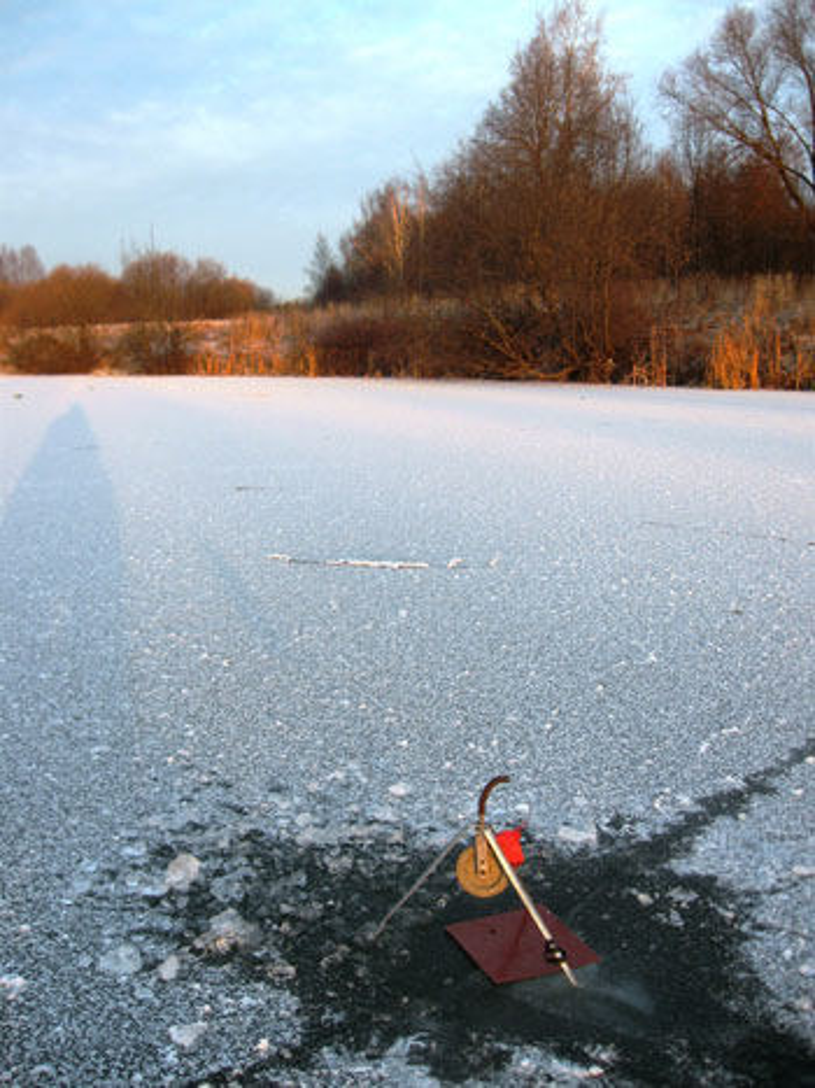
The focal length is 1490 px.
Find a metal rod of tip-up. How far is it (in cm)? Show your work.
Pixel: (525, 900)
Edge pixels: (485, 825), (578, 986)
Size in pixels = sqrt((578 - 485)**2 + (986 - 825)**2) = 186 px
Real size ~ 22.9 cm
Distance from the camera = focal length * real size / size in pixels = 1490 * 22.9 / 186 = 183.4 cm
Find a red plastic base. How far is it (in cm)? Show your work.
Pixel: (518, 944)
Edge pixels: (450, 935), (599, 958)
Size in pixels = sqrt((599 - 450)**2 + (958 - 935)**2) = 151 px
Real size ~ 20.4 cm
Distance from the camera = focal length * real size / size in pixels = 1490 * 20.4 / 151 = 201.3 cm
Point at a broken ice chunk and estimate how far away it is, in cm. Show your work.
Pixel: (229, 933)
Edge pixels: (196, 940), (257, 928)
Size in pixels = sqrt((257 - 196)**2 + (940 - 928)**2) = 62 px
Real size ~ 8.6 cm
Distance from the camera = focal length * real size / size in pixels = 1490 * 8.6 / 62 = 206.7 cm
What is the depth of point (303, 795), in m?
2.481
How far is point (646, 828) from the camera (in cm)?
236.0
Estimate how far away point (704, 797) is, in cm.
244.5
